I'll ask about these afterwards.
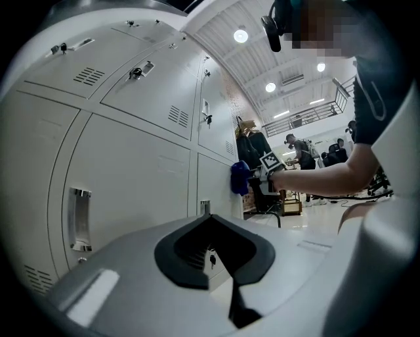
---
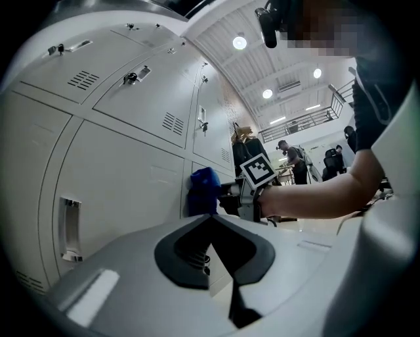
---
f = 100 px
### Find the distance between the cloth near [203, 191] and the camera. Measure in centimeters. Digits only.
24.1

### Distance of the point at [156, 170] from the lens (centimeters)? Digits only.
20.8

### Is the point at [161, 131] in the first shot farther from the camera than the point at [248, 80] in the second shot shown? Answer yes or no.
no

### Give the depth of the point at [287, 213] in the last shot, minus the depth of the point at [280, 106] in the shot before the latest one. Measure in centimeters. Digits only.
-338.5

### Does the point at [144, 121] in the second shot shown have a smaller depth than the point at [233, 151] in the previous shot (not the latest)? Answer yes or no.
yes

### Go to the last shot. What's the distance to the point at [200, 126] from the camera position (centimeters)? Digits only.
38.2

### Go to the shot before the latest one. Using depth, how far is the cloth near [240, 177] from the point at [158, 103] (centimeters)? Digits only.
39.6

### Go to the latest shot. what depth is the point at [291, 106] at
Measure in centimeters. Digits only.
335.7

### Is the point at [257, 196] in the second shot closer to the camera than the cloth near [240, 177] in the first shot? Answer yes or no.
yes

